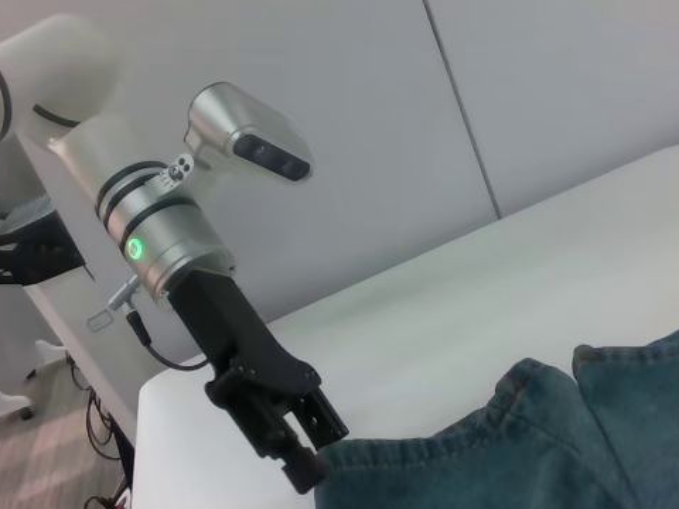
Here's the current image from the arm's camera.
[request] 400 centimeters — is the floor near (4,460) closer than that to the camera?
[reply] Yep.
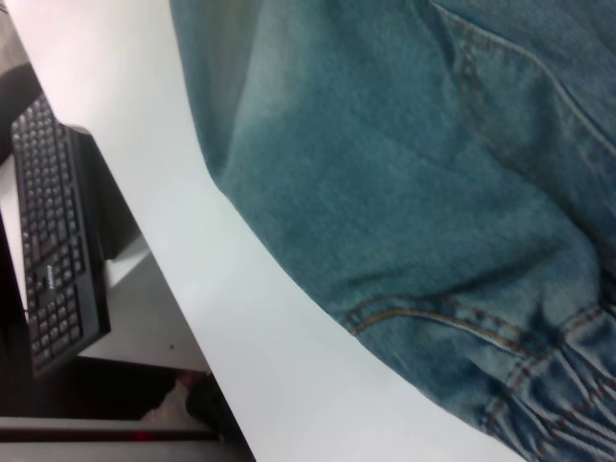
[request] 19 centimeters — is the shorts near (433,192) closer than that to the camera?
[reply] Nope.
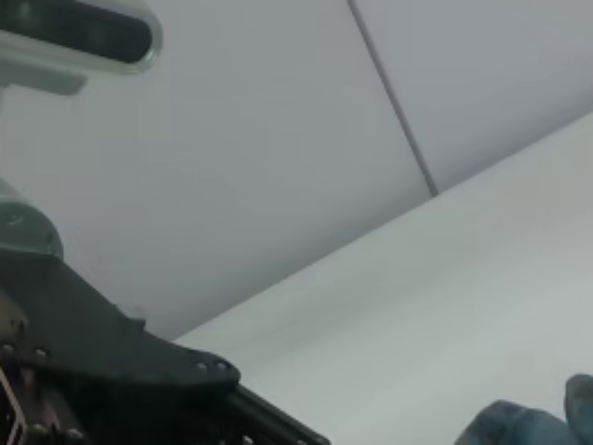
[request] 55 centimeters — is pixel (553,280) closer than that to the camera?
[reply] Nope.
